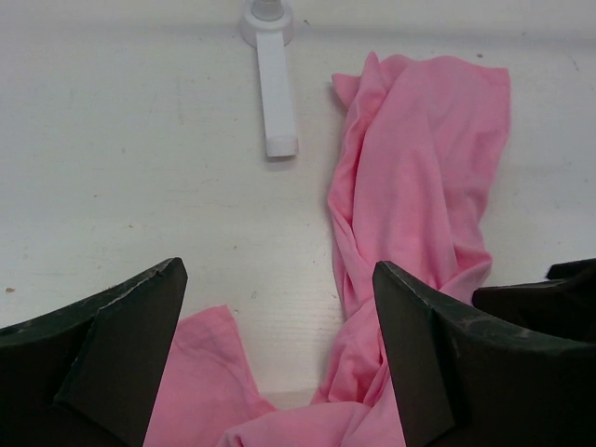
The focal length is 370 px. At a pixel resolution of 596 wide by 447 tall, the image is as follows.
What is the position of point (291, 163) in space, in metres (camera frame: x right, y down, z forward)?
(0.000, -0.061, 0.354)

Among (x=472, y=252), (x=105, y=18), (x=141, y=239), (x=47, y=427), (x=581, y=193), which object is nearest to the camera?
(x=47, y=427)

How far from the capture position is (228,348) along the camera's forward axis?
10.91 inches

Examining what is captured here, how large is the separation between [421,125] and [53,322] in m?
0.300

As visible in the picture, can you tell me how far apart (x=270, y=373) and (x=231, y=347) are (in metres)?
0.036

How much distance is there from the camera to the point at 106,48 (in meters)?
0.405

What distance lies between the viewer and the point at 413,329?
100 millimetres

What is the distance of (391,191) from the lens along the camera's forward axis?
0.962 ft

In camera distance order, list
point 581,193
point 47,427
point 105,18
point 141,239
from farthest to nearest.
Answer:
point 105,18 → point 581,193 → point 141,239 → point 47,427

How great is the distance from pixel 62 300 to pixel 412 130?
1.051 ft

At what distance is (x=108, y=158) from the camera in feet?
1.144

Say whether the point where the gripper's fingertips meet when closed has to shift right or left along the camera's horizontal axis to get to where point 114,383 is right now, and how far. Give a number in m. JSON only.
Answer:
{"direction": "left", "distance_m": 0.040}

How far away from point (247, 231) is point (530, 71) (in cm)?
37.5

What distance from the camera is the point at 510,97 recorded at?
39.2 cm

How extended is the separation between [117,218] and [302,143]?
0.186m

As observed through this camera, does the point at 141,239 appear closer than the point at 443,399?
No

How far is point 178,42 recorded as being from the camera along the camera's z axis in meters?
0.413

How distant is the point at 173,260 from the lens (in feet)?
0.469

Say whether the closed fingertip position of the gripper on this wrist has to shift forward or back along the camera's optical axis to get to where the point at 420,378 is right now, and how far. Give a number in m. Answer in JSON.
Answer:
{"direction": "back", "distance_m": 0.054}

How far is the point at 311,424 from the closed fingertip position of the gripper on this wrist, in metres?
0.148

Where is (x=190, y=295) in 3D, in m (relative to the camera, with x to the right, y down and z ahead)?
(-0.083, 0.056, 0.300)

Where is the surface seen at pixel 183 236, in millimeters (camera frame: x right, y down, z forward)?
(-94, 8, 320)

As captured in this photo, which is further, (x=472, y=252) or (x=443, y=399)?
(x=472, y=252)

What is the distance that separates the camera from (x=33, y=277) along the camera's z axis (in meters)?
0.300

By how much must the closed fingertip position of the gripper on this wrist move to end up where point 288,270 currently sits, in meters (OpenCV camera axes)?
(0.003, 0.020, 0.162)

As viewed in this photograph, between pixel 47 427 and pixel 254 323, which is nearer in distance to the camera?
pixel 47 427

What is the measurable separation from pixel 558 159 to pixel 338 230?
0.249m
